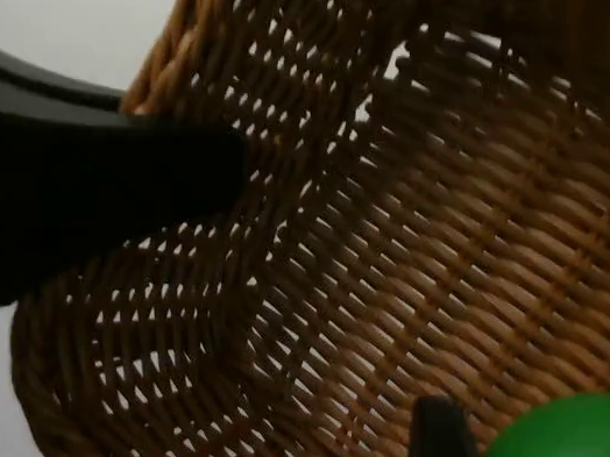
> Kindly provide the distance between the spot at [390, 69] and the spot at [401, 186]. Report lengths in inches.
1.5 inches
> Measure how far the spot at [447, 369] and the spot at [234, 450] are from each other. Report lengths in inches.
2.9 inches
> Estimate the real-world distance between the spot at [354, 352] and the spot at [103, 390]. Report lengths in inches.
3.2 inches
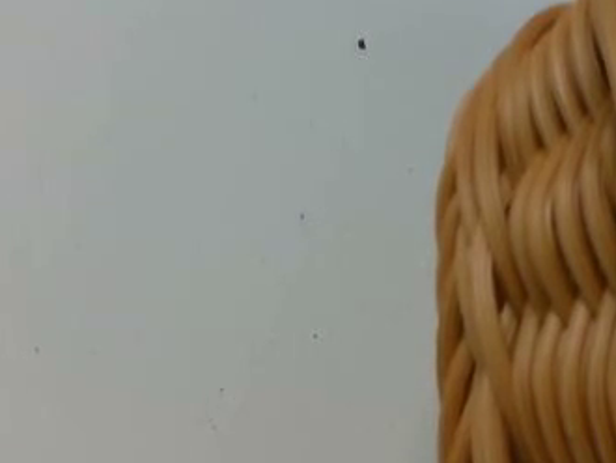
> Kindly provide the distance between the spot at [62, 322] and the spot at [120, 195]. Report lengths in inches.
1.2 inches
> Measure how far the spot at [355, 167] and the spot at [262, 75] are from each other. Report lengths in inches.
1.2 inches
> Estimate the real-world distance between the spot at [546, 191] and the spot at [587, 400]. Report lengths in inches.
1.0 inches
